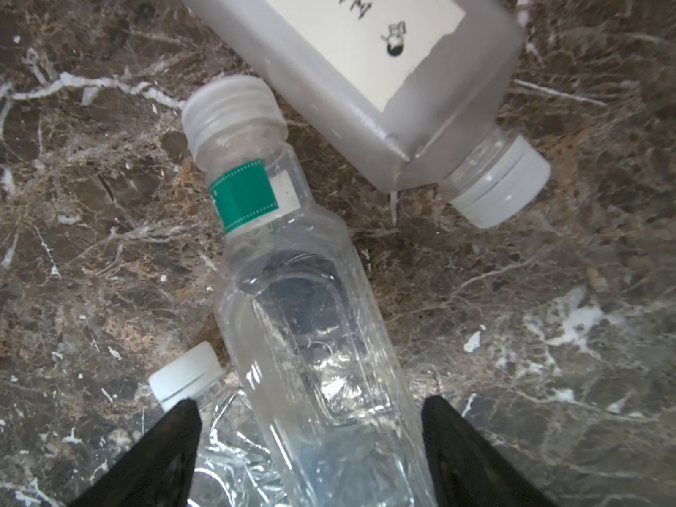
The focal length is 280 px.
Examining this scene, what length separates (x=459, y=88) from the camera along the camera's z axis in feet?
0.287

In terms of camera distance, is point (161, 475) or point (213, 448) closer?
point (161, 475)

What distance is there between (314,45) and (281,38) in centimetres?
1.2

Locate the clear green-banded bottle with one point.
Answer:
(291, 285)

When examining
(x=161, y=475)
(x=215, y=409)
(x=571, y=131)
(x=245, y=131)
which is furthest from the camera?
(x=215, y=409)

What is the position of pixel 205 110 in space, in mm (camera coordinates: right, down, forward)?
(-51, -51, 103)

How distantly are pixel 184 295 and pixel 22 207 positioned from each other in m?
0.116

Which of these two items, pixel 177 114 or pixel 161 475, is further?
pixel 177 114

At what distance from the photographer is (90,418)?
0.546ft

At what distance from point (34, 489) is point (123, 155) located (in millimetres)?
221

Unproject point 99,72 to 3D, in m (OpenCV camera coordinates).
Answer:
(-0.134, -0.095, 0.145)

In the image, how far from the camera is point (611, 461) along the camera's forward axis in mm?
152

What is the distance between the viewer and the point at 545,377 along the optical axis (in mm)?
149

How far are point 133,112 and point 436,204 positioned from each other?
6.66 inches

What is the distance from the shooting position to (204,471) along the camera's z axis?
165 millimetres

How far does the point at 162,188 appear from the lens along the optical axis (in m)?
0.150

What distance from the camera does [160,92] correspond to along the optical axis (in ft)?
0.475

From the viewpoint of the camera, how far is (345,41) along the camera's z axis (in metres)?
0.086
